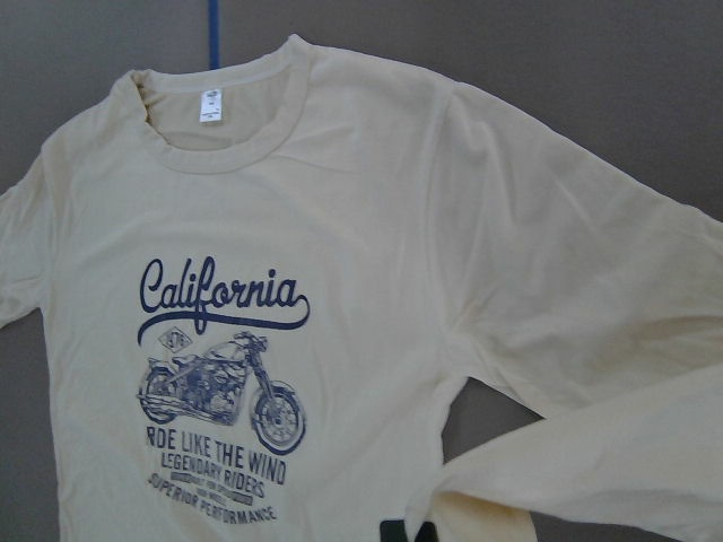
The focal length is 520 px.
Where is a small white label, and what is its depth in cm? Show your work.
Position in the image: (211, 96)
Edge pixels: (210, 90), (210, 121)
Apparent size = 121 - 90 = 31 px
Actual size: about 2.5 cm
Depth = focal length * actual size / apparent size = 520 * 2.5 / 31 = 41.9 cm
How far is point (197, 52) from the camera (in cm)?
42.8
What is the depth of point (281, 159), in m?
0.390
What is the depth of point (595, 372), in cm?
29.6
